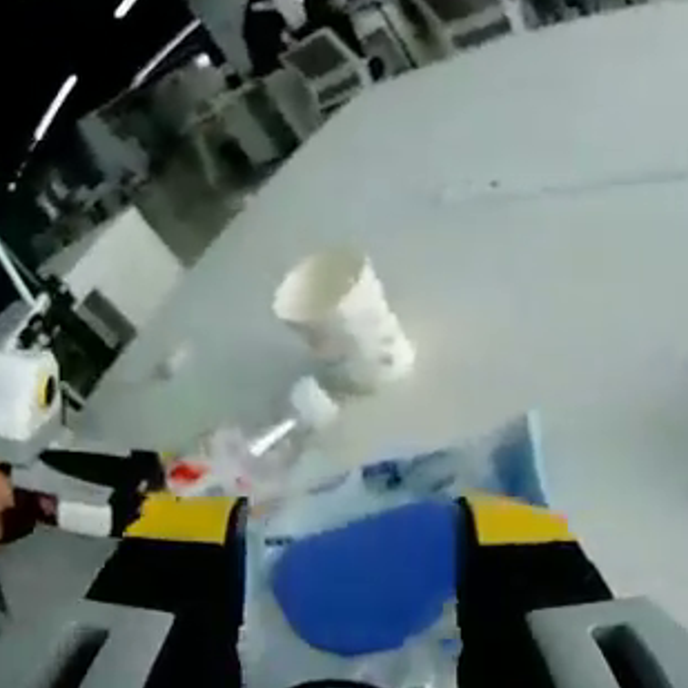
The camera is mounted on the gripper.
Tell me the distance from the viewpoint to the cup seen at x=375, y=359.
297 mm
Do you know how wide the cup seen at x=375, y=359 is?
56 mm
